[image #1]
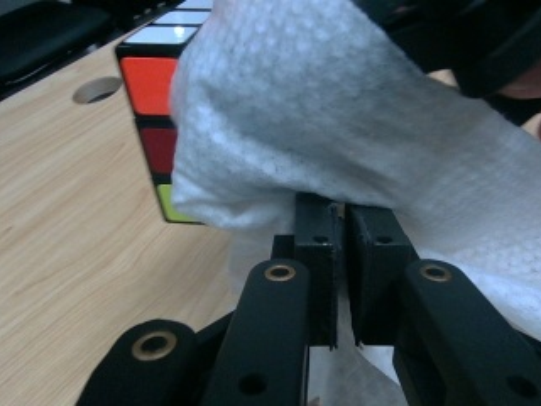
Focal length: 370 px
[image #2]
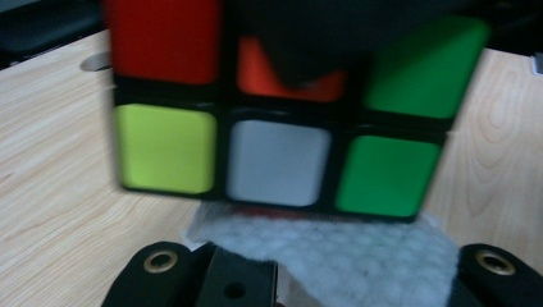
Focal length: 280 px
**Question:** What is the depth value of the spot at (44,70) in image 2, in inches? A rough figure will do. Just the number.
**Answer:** 12

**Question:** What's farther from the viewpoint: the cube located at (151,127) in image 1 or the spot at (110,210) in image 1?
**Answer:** spot at (110,210) in image 1

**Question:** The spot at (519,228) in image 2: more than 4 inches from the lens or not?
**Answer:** Yep

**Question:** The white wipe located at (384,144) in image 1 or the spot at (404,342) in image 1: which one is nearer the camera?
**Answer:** spot at (404,342) in image 1

